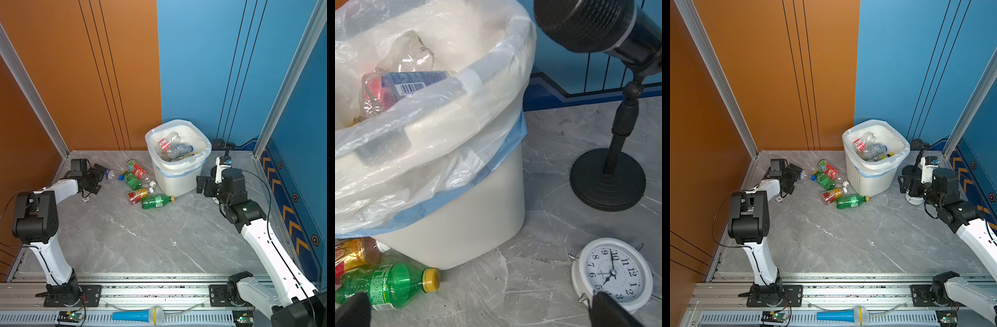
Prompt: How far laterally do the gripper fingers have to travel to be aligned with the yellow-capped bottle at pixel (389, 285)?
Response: left by 12.7 cm

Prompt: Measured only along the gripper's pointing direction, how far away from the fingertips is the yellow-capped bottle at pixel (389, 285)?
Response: roughly 16.2 cm

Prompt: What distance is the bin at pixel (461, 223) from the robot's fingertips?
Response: roughly 16.9 cm

